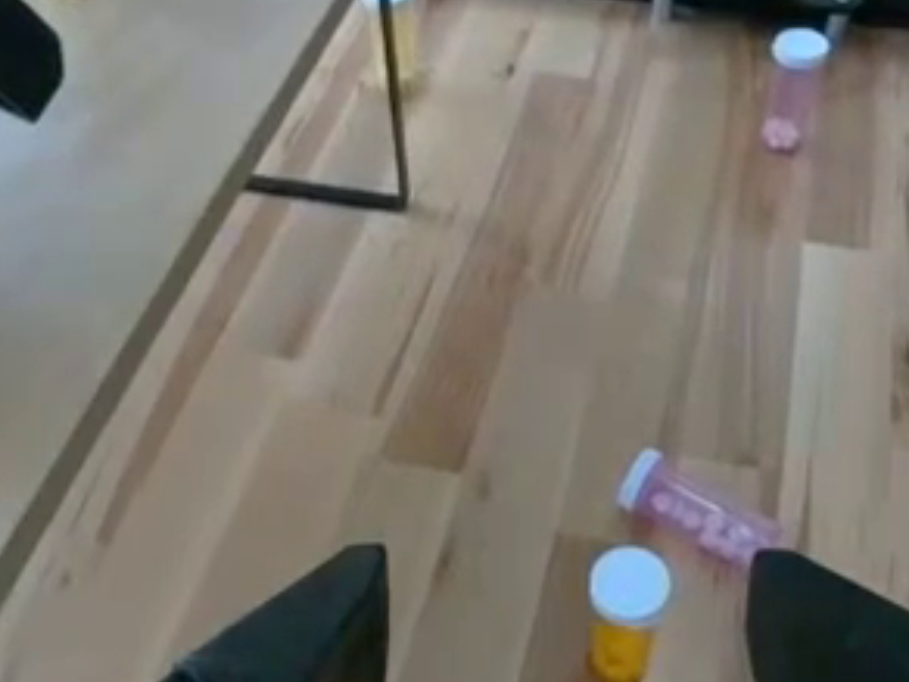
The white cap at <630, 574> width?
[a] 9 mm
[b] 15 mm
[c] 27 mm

c

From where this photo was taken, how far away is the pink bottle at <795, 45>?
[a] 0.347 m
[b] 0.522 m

b

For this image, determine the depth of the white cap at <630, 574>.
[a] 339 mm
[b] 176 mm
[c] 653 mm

a

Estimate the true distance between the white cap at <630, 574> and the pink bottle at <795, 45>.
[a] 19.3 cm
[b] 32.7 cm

b

